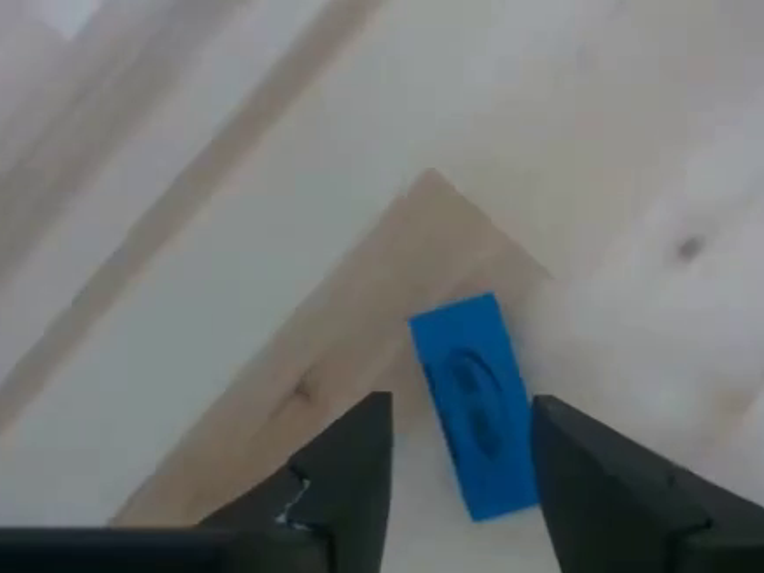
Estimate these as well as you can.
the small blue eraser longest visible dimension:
48 millimetres
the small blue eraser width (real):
20 millimetres
